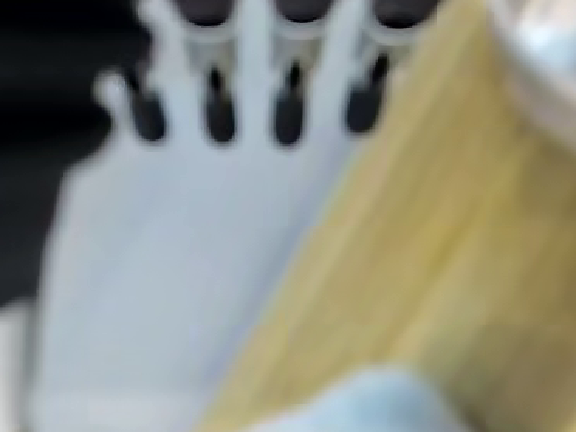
Query: How much is the distance from the surface at (226,50) to the surface at (556,129) in mm?
Result: 123 mm
Query: How much distance separates the camera from the surface at (89,129) in mm?
Result: 64 mm
Query: what depth is the surface at (538,324) at
I need it in mm.
Result: 178 mm
Query: Range to the surface at (561,41) in mm?
Result: 181 mm
